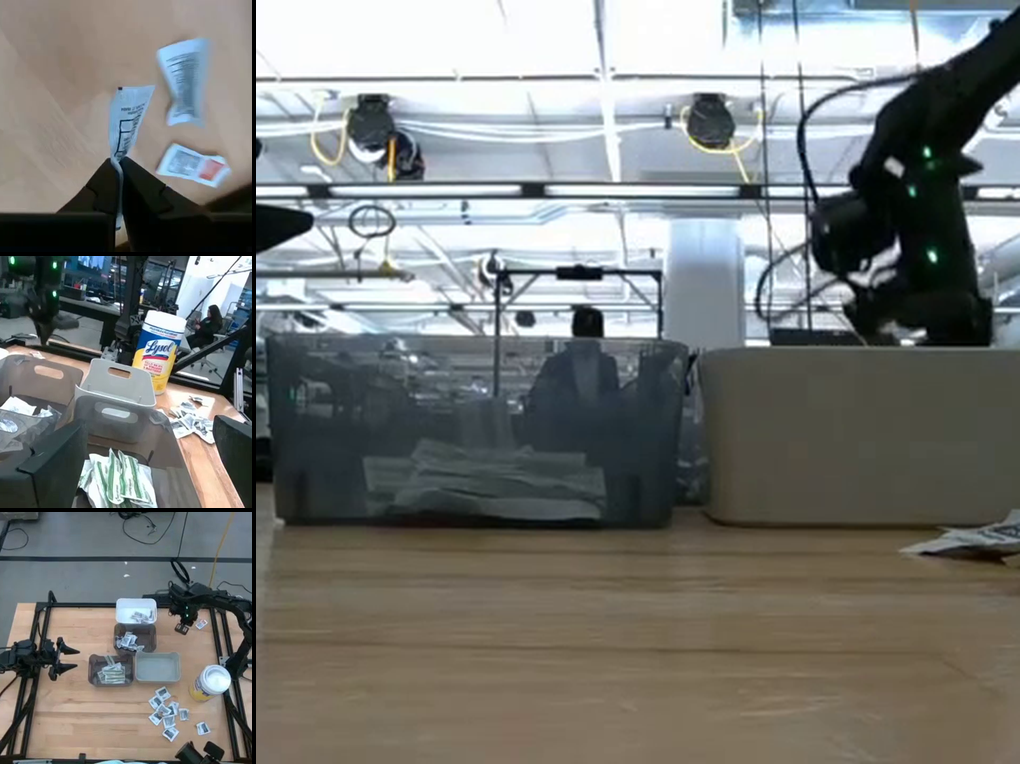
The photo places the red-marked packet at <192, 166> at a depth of 19.9 cm.
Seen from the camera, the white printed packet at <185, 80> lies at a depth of 16.3 cm.
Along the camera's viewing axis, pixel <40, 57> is 13.6 cm out.
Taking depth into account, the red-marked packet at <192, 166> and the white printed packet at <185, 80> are 7.6 cm apart.
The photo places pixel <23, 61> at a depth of 13.4 cm.
